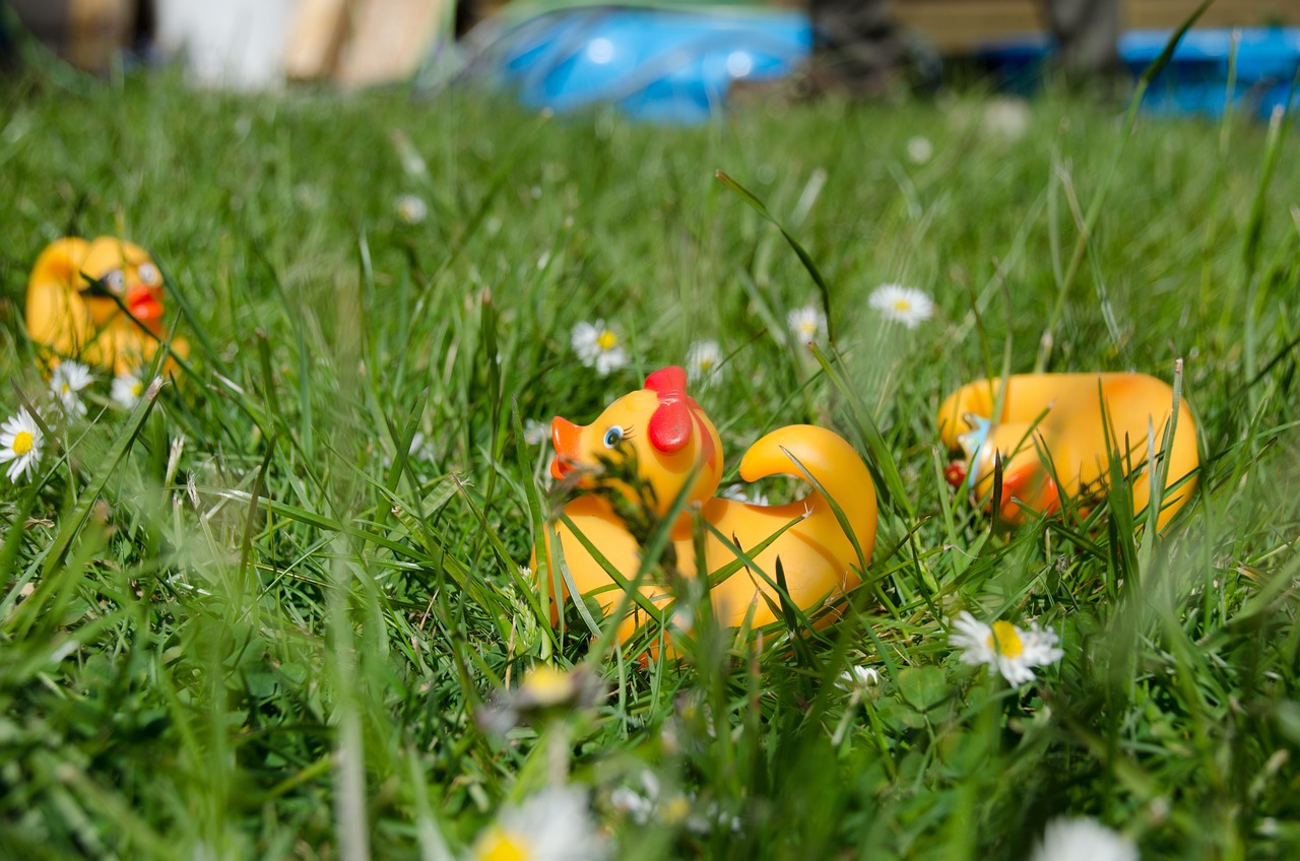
Before I do anything, I need to know how wide the rubber duck toy at 746,523 is. Use centimetres. Answer: 6.8 centimeters
Checking: how far is the rubber duck toy at 746,523 from my camera right now? Use centimetres. Answer: 37.7 centimeters
